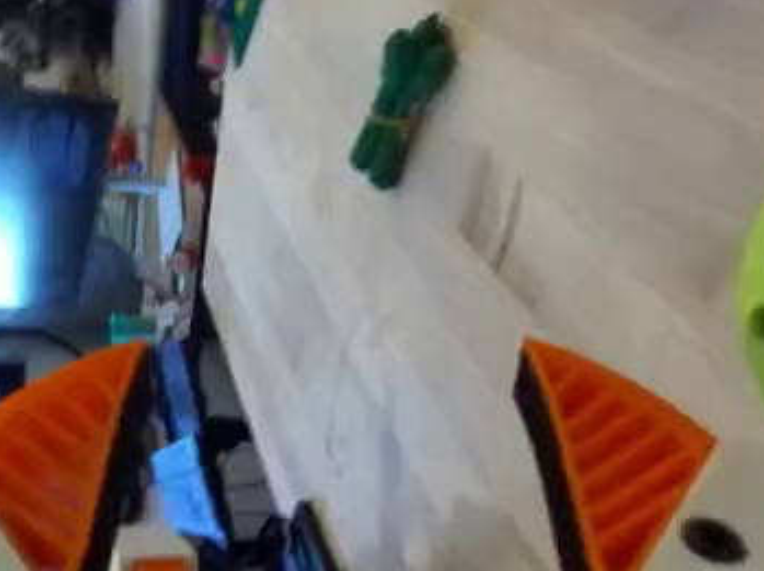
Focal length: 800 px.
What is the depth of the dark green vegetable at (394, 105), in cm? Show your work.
Actual span: about 9.2 cm
Endpoints: (363, 171), (439, 16)
Span in pixels = sqrt((439 - 363)^2 + (171 - 16)^2) = 173 px
Distance from the camera = focal length * actual span / span in pixels = 800 * 9.2 / 173 = 42.5 cm
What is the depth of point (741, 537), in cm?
10.1
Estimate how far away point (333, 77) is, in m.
0.58
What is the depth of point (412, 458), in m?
0.46
